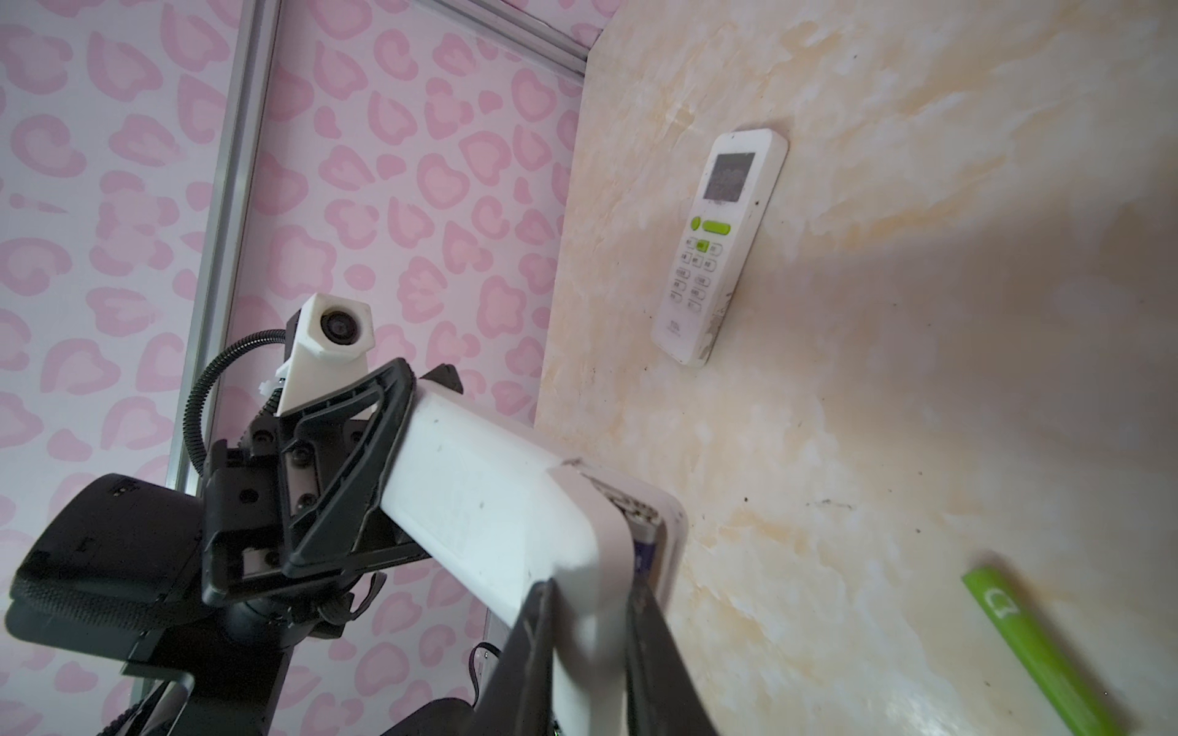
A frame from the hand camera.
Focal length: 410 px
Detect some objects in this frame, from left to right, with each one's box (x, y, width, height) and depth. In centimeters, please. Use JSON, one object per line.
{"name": "white remote control", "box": [652, 129, 136, 238], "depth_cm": 24.9}
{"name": "green marker", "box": [962, 567, 161, 169], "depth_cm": 11.4}

